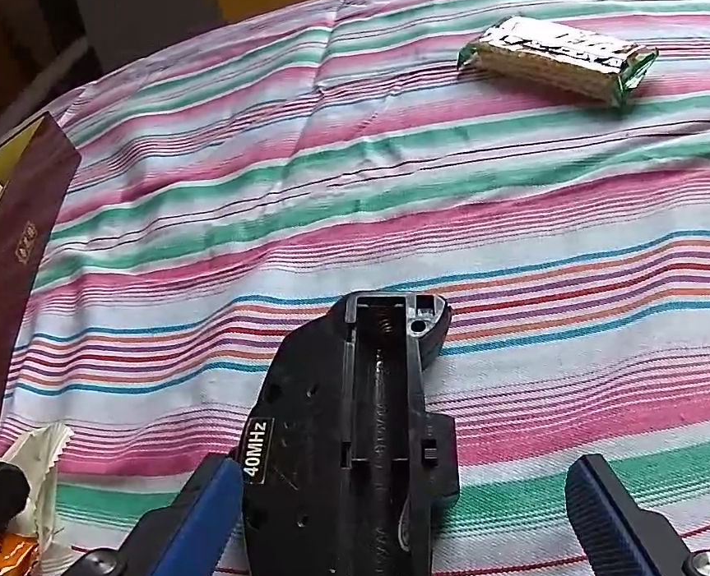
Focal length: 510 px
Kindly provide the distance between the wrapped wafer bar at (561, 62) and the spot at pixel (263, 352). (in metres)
Best guess: 0.203 metres.

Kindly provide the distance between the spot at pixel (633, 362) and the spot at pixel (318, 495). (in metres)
Best guess: 0.100 metres.

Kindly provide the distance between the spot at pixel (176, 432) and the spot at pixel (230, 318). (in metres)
Best guess: 0.050 metres.

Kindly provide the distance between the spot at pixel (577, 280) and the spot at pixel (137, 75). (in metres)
Best guess: 0.492 metres.

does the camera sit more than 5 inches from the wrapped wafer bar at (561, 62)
Yes.

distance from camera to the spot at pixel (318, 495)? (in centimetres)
Approximately 11.5 centimetres.

